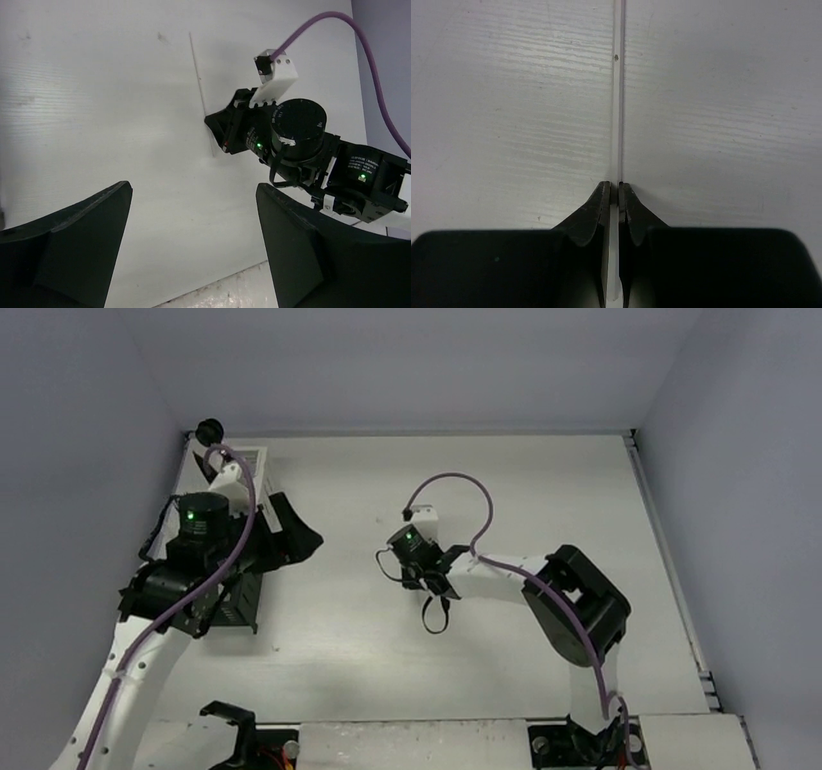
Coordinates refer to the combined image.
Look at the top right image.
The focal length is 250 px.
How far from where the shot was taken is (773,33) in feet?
0.437

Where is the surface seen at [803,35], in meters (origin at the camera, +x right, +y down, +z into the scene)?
(0.100, -0.062, 0.132)

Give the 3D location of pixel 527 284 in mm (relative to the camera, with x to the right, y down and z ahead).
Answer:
(-12, 18, 35)

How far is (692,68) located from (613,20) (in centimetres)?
5.1

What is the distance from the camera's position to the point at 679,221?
151 mm

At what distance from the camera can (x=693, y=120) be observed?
0.143 meters

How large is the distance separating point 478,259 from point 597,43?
13.4 cm

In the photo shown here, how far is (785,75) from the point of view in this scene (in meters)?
0.135

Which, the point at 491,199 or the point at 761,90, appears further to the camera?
the point at 491,199

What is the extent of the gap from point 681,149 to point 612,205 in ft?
0.173

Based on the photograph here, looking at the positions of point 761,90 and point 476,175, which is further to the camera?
point 476,175

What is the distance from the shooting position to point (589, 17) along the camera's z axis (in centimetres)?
14.1

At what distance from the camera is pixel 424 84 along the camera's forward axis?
0.506 ft

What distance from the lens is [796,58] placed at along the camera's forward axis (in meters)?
0.134

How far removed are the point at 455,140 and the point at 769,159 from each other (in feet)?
0.617

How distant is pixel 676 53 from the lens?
0.139 m
